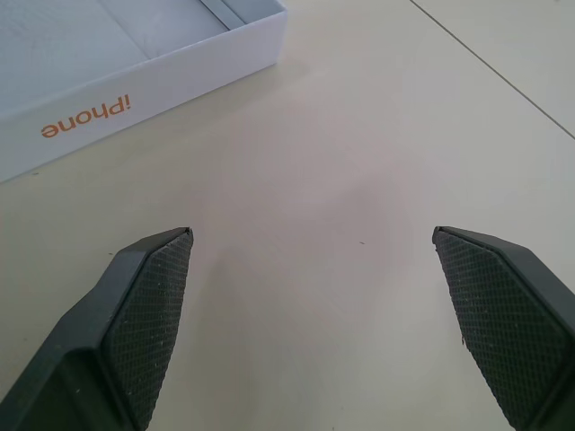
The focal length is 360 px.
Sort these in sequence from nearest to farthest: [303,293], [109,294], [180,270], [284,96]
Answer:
[109,294], [180,270], [303,293], [284,96]

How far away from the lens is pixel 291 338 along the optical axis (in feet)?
0.375

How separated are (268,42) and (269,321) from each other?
0.122 m

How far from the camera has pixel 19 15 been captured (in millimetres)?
155

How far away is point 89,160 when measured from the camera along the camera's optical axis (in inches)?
5.16

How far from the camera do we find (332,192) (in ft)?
0.480

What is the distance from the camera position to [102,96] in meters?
0.125

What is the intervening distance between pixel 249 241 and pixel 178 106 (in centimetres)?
7.0

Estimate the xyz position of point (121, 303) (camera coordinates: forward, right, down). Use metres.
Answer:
(0.062, -0.028, 0.015)

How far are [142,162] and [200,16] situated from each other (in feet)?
0.313

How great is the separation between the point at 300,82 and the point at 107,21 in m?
0.096

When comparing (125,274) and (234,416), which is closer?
(125,274)

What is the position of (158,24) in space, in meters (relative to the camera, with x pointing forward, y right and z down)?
(0.172, -0.061, -0.094)

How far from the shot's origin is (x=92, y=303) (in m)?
0.061

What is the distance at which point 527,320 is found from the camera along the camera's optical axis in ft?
0.208

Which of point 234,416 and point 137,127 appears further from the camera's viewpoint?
point 137,127

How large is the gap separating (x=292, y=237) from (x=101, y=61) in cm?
11.3

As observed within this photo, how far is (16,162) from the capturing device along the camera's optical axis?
123 millimetres

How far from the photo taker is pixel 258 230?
0.428 ft

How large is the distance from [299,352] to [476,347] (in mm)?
52

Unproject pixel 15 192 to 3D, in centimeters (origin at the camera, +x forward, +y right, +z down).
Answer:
(12.0, -9.1, -0.8)

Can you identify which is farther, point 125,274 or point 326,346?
point 326,346

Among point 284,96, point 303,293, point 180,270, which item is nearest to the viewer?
point 180,270
